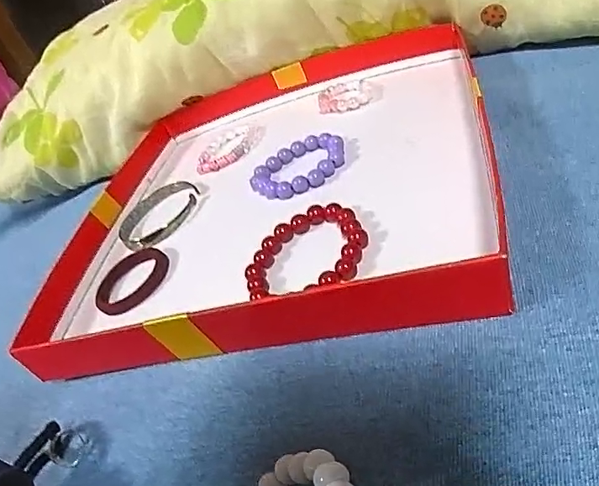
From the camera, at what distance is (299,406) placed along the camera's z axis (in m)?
0.185

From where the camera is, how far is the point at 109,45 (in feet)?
1.413

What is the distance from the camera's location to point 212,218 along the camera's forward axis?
1.030 feet

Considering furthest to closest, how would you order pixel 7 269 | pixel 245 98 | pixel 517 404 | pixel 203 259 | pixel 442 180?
pixel 7 269 → pixel 245 98 → pixel 203 259 → pixel 442 180 → pixel 517 404

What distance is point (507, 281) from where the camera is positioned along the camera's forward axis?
16.9cm

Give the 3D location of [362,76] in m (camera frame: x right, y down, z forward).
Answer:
(0.046, -0.131, 0.387)

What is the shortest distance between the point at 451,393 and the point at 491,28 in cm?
28.5

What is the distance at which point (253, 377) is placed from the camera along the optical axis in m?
0.206

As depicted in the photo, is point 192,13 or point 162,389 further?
point 192,13

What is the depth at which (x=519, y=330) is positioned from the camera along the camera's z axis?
0.172 meters

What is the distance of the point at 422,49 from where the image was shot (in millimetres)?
369

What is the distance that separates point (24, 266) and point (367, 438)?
0.403 m

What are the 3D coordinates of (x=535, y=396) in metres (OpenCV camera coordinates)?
(0.076, 0.047, 0.149)

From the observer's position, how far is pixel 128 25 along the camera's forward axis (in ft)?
1.376

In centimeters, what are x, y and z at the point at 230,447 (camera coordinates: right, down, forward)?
(-2.7, 7.7, 18.3)

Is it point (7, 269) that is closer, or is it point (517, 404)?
point (517, 404)

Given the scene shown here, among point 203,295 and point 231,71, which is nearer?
point 203,295

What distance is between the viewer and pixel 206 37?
0.378 meters

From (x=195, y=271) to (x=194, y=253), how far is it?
0.018 metres

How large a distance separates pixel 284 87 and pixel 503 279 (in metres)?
0.297

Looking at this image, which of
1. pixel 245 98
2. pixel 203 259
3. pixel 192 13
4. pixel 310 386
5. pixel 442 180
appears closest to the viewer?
pixel 310 386

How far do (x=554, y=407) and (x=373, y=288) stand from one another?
7.4 centimetres

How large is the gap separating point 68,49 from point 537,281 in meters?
0.540
